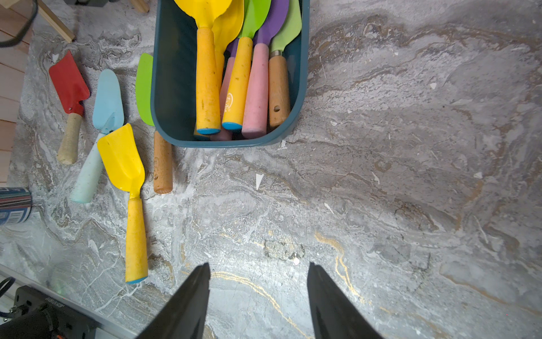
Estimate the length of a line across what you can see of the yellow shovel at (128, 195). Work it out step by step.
Physical size ≈ 19.8 cm
Opposite edges: (115, 130), (145, 277)
Apparent size = √((145 − 115)² + (277 − 130)²) = 150 px
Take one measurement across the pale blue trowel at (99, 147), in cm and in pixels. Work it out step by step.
Physical size ≈ 18.4 cm
Opposite edges: (86, 202), (116, 77)
Apparent size = √((116 − 86)² + (202 − 77)²) = 129 px
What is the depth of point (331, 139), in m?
0.210
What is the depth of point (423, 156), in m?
0.183
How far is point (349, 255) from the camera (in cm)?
19.6
